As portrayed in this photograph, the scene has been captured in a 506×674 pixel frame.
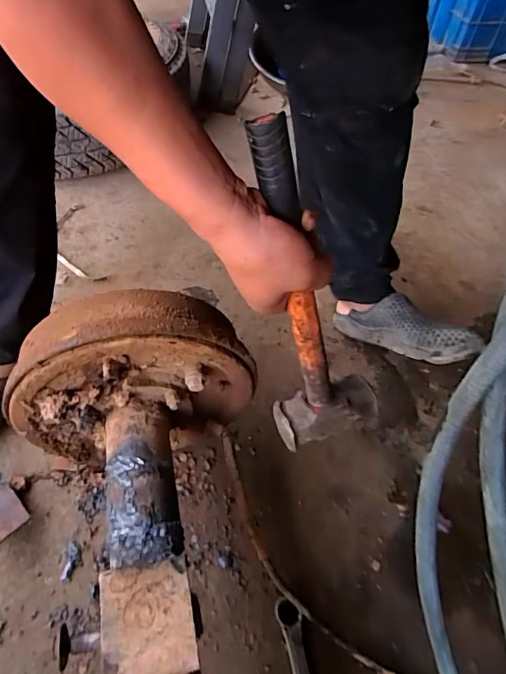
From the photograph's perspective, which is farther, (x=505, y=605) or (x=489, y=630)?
(x=489, y=630)

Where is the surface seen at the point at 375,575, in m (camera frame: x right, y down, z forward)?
(0.139, 0.279, 0.670)

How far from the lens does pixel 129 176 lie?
3.441 feet

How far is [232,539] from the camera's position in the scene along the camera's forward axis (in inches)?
26.37

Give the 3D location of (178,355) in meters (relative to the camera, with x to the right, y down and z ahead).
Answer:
(-0.090, 0.014, 0.518)

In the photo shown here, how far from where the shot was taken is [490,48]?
150.9 cm

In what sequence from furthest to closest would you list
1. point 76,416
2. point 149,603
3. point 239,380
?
point 239,380 → point 76,416 → point 149,603

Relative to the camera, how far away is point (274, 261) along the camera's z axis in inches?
13.15

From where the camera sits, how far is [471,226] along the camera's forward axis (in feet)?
3.513

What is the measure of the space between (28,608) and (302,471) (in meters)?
0.396

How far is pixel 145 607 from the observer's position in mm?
443

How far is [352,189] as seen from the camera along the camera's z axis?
2.088ft

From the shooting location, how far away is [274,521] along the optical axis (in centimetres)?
68.7

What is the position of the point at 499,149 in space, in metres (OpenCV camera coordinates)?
(0.654, -0.526, 1.258)

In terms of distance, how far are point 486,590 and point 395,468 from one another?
156 mm

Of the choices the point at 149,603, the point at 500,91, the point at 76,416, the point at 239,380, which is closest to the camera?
the point at 149,603

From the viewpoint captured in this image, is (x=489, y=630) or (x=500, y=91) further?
(x=500, y=91)

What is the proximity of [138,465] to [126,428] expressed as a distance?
0.044m

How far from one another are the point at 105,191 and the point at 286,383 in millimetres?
639

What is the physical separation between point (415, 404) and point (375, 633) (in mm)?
317

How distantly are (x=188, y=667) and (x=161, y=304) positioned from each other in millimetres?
314

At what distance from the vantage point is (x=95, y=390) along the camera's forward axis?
51.8 centimetres

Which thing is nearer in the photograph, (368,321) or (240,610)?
(240,610)
